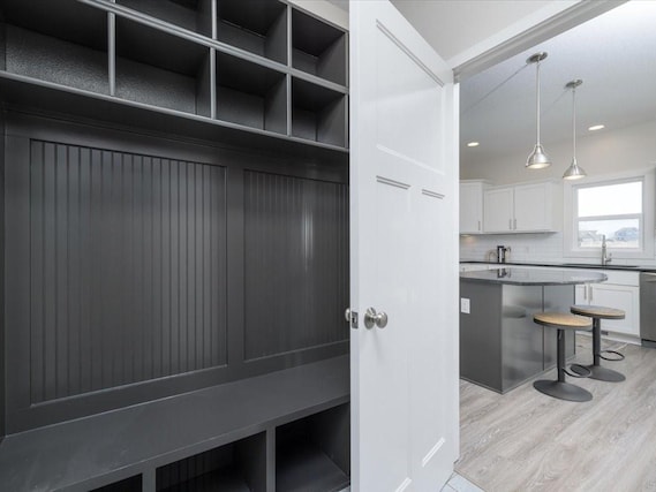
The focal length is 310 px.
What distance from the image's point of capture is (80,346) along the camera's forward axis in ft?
3.87

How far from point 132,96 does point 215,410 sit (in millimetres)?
1334

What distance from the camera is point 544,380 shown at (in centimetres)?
272

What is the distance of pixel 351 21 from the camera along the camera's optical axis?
1.04 meters

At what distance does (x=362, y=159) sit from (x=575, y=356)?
3.71 meters

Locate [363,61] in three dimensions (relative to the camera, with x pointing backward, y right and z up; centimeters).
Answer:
(-105, 12, 62)

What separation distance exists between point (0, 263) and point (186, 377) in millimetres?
788

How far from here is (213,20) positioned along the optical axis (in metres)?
1.19

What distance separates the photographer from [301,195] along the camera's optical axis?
1.74 m

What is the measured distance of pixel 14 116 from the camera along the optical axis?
41.7 inches

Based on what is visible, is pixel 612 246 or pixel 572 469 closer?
pixel 572 469

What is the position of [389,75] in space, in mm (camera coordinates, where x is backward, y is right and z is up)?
(-1192, 232, 652)

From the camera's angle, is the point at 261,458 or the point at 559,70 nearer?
the point at 261,458

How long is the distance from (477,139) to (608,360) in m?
3.29

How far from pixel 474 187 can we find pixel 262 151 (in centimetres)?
520

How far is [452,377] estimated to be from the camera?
1.65m

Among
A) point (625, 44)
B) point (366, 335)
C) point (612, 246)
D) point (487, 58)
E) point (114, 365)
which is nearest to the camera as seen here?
point (366, 335)

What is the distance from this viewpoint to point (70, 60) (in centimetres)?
117

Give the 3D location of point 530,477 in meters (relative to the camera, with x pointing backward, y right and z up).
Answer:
(-1.63, 1.05, -1.20)

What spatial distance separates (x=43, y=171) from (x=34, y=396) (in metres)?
0.82

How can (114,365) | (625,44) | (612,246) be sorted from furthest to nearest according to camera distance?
(612,246) → (625,44) → (114,365)

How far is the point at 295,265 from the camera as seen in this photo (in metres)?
1.71

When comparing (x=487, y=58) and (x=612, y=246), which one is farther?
(x=612, y=246)
